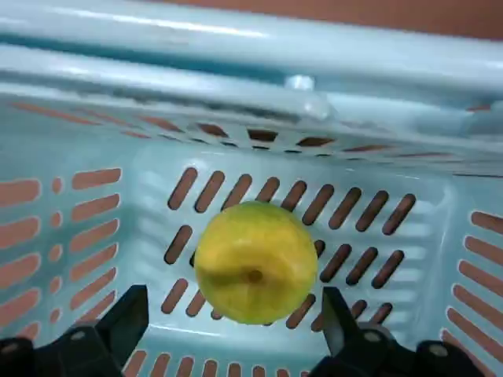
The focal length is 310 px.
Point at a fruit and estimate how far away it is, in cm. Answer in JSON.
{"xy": [255, 263], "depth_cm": 18.0}
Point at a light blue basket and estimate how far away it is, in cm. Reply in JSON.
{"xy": [137, 104], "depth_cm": 7.8}
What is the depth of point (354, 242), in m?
0.248
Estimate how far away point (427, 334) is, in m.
0.248
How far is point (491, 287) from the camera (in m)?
0.199
